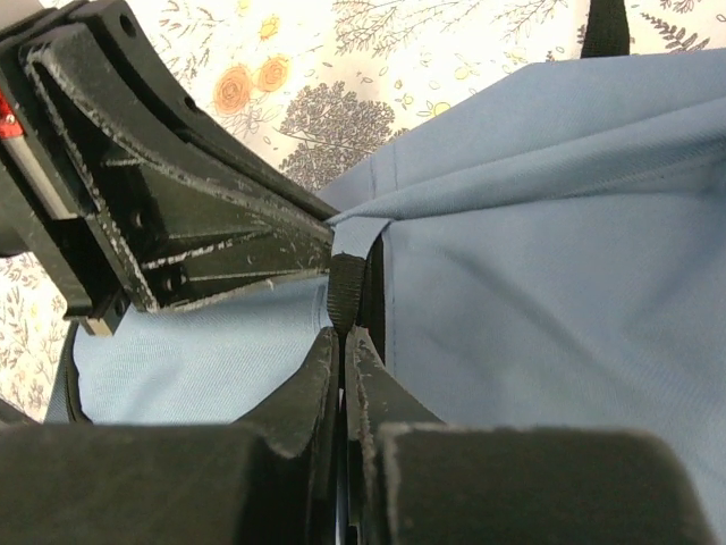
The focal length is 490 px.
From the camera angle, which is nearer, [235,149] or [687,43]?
[235,149]

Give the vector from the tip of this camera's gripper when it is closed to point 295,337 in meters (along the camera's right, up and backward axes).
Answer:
(-0.023, -0.008, -0.059)

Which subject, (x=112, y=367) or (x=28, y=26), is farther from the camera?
(x=112, y=367)

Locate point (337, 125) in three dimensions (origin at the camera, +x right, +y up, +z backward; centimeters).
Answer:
(-1.8, 10.1, -33.8)

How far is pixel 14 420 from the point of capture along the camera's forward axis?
0.493 meters

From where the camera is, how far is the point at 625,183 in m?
0.195

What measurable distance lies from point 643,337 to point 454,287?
7.4cm

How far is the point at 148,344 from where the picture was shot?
241 mm

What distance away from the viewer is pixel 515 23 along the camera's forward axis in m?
0.287

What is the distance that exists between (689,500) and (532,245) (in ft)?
0.570

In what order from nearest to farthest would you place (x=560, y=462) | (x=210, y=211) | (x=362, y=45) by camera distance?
1. (x=560, y=462)
2. (x=210, y=211)
3. (x=362, y=45)

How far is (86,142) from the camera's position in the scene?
0.146 m

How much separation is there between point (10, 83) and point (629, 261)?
213mm

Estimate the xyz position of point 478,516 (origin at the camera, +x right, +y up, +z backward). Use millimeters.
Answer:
(7, -15, -30)

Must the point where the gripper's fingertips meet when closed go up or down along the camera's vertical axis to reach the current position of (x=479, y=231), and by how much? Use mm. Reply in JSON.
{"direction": "up", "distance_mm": 37}

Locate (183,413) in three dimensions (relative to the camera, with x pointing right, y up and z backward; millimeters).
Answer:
(-87, -68, -233)

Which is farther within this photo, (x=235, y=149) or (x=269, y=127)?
(x=269, y=127)

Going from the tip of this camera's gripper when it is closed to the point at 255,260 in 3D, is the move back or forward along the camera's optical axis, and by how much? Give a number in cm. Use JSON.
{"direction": "forward", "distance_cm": 4.0}

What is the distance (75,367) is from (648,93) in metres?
0.298

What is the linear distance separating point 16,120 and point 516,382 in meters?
0.189

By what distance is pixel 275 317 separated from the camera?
0.212 metres

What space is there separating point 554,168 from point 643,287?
58mm

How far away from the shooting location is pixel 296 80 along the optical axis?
0.357 meters

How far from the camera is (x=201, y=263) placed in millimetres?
189

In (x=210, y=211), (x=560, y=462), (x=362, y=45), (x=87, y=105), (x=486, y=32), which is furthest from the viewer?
(x=362, y=45)

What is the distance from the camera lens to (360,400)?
0.091m

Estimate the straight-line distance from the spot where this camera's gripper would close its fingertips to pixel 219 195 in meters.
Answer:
0.065
